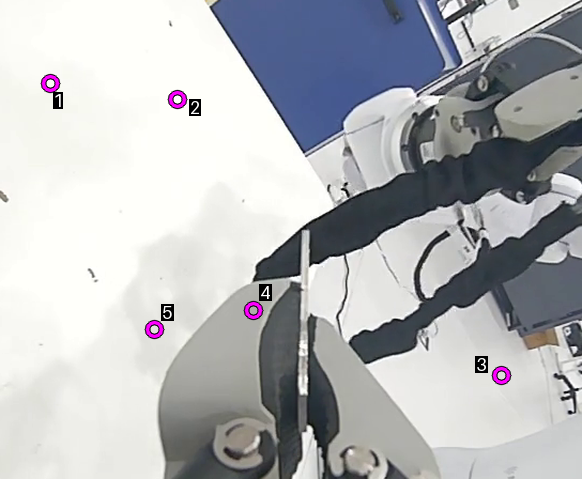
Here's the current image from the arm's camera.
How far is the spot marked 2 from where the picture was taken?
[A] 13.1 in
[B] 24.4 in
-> B
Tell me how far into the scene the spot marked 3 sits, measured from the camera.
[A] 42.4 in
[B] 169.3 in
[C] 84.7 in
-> B
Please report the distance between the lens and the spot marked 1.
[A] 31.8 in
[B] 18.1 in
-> B
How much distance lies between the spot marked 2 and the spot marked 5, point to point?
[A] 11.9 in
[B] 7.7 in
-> A
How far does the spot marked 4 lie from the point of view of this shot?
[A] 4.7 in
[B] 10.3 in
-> A
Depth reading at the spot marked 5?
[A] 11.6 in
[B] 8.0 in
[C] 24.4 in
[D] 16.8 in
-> D
